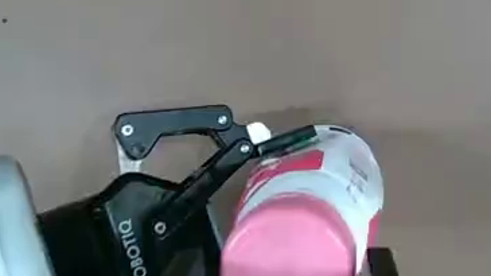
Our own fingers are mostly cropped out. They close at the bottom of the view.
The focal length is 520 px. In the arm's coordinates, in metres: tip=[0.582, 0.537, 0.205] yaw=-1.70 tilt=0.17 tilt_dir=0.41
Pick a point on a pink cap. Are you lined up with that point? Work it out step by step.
Pink cap: at (289, 256)
Where the gripper would land: (288, 266)
Offset right in the picture ~ 0.002 m
Offset up in the picture ~ 0.006 m
Picture right, in the arm's axes = (cos(yaw), sin(yaw)) = (cos(-1.70), sin(-1.70)) = (-0.129, -0.992)
Picture up, in the arm's axes = (-sin(yaw), cos(yaw)) = (0.992, -0.129)
Move = offset right * picture right + offset up * picture up = 0.002 * (-0.129, -0.992) + 0.006 * (0.992, -0.129) = (0.006, -0.003) m
Goal = tip + move = (0.582, 0.537) + (0.006, -0.003) = (0.588, 0.534) m
Length of the move = sqrt(0.006**2 + (-0.003)**2) = 0.007 m
Lined up (within 0.02 m)? 0.007 < 0.02, so yes
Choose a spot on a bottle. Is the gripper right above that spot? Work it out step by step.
Bottle: at (304, 230)
Where the gripper would land: (288, 266)
Offset right in the picture ~ 0.006 m
Offset up in the picture ~ 0.014 m
Picture right, in the arm's axes = (cos(yaw), sin(yaw)) = (cos(-1.70), sin(-1.70)) = (-0.129, -0.992)
Picture up, in the arm's axes = (-sin(yaw), cos(yaw)) = (0.992, -0.129)
Move = offset right * picture right + offset up * picture up = 0.006 * (-0.129, -0.992) + 0.014 * (0.992, -0.129) = (0.013, -0.008) m
Goal = tip + move = (0.582, 0.537) + (0.013, -0.008) = (0.595, 0.529) m
Length of the move = sqrt(0.013**2 + (-0.008)**2) = 0.015 m
Lined up (within 0.02 m)? 0.015 < 0.02, so yes
